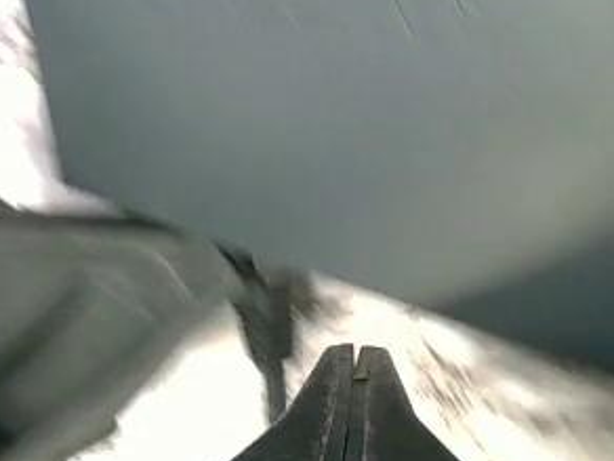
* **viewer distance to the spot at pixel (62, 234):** 7.1 inches
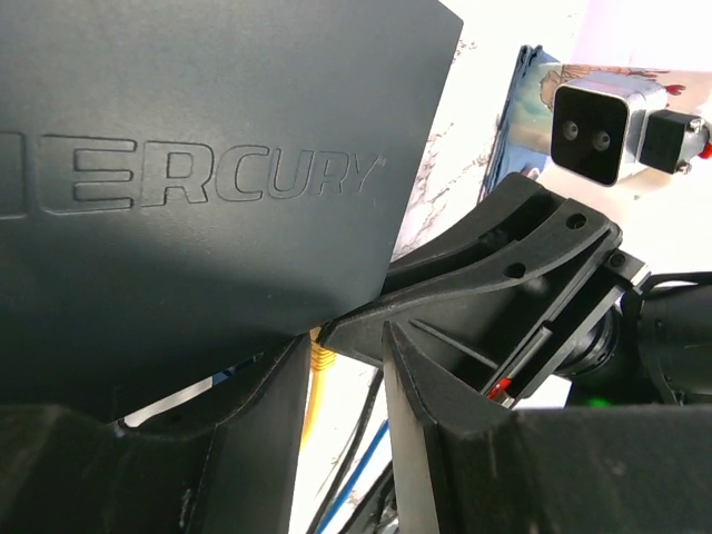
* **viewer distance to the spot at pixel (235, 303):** 3.9 inches
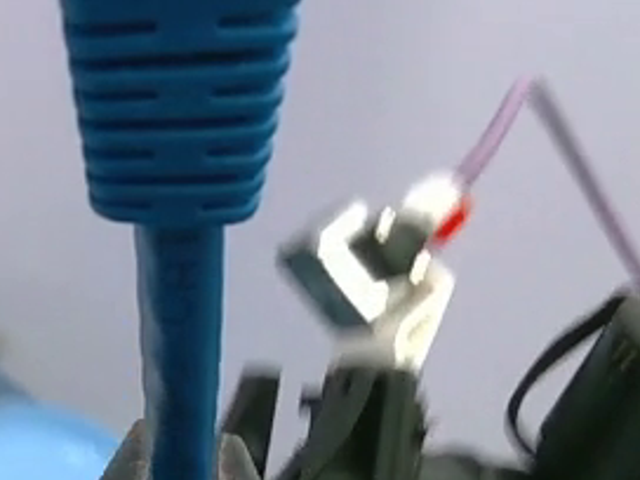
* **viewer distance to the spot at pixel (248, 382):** 13.9 inches
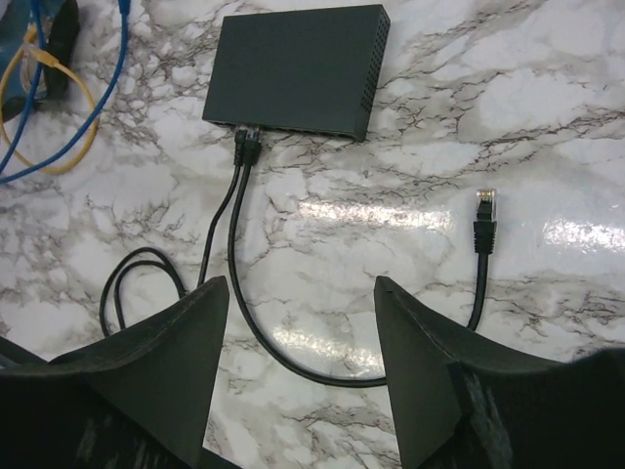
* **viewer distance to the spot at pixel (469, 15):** 11.0 inches
